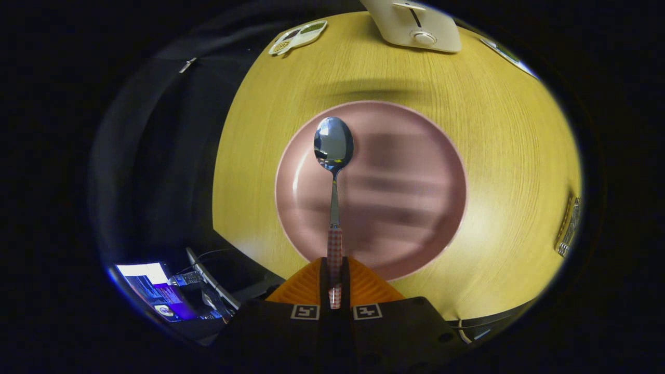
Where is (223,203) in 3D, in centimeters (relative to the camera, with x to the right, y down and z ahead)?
(-26.6, 2.6, 33.6)

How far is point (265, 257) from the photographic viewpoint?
276 millimetres

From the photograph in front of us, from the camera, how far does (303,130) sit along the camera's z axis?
0.189 m

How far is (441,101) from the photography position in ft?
0.473

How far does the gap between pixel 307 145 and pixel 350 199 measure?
9.3 cm

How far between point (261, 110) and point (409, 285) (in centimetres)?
42.1

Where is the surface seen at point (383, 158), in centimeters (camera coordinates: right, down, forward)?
(5.0, -4.4, 17.7)

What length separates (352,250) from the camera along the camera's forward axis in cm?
19.5

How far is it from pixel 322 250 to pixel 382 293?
0.131 metres

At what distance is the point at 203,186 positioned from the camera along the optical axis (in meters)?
0.611

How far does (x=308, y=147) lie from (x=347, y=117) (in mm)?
64

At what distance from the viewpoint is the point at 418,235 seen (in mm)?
161

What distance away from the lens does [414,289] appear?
0.168 meters

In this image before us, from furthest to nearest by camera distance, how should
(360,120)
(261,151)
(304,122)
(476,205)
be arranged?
(261,151) > (304,122) > (360,120) > (476,205)

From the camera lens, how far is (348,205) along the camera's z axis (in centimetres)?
19.7

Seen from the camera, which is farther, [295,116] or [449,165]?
[295,116]

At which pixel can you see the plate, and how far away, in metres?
[415, 208], 0.163 metres

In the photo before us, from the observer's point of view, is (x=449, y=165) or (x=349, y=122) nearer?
(x=449, y=165)
